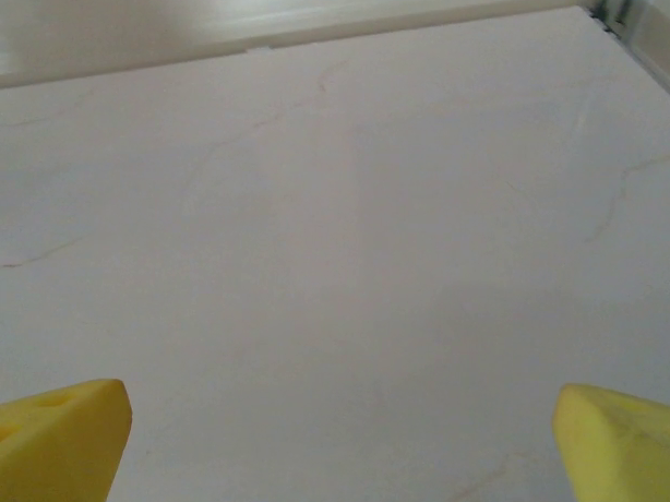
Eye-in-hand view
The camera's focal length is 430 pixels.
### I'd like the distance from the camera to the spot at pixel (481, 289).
21.7 cm

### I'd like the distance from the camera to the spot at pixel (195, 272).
24.4 cm

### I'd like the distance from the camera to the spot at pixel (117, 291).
24.1 cm

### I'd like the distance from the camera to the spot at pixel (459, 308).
21.2 cm

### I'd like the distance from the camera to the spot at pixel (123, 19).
40.9 cm

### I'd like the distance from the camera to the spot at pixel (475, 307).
21.1 cm

